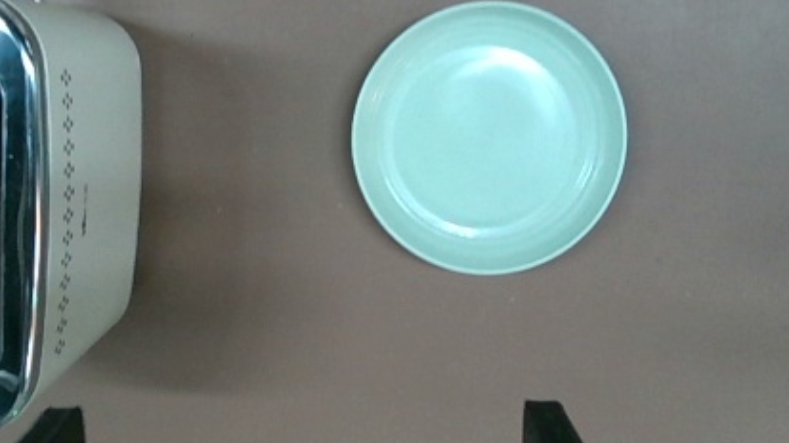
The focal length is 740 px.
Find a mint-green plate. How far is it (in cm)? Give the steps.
Pixel: (488, 142)
Endpoints: (352, 138), (625, 138)
Size in pixels = 625 - 352 = 273 px
Actual size ≈ 19.8 cm
Depth = focal length · actual size / size in pixels = 740 · 19.8 / 273 = 53.7 cm
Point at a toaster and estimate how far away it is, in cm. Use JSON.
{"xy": [2, 96], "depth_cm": 38.3}
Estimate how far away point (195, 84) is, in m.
0.561
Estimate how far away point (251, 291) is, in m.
0.574
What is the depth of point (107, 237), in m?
0.490
